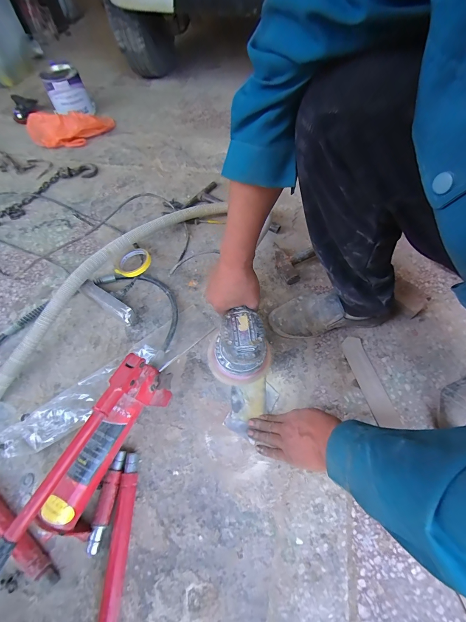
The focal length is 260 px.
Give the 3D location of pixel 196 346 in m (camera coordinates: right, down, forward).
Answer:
(-0.088, 0.084, 0.631)

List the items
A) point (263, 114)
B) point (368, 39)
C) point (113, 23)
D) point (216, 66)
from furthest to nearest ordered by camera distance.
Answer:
point (216, 66), point (113, 23), point (263, 114), point (368, 39)

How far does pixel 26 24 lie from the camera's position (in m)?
1.66

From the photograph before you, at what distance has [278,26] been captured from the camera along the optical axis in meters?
0.25

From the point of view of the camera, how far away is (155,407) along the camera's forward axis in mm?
565

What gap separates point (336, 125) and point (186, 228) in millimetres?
612

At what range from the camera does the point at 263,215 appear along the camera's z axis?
411 mm

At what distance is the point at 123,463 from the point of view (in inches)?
19.61

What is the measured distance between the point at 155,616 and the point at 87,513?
7.46 inches

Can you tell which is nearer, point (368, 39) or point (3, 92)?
point (368, 39)

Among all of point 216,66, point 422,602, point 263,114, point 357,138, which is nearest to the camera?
point 357,138

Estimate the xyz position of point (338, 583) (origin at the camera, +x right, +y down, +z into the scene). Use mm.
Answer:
(170, 442, 429)

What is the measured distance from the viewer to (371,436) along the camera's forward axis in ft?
1.06

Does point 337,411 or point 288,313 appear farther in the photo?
point 288,313

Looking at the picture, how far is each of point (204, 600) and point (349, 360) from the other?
0.51m

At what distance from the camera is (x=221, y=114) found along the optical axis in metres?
1.15

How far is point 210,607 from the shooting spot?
16.49 inches

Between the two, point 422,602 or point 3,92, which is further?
point 3,92

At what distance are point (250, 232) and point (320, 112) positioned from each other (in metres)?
0.18

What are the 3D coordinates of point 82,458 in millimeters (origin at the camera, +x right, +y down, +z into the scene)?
(-256, 250, 449)

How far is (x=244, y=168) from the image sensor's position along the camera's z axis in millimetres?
352

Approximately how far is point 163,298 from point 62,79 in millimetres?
1137

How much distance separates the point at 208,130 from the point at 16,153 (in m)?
0.76
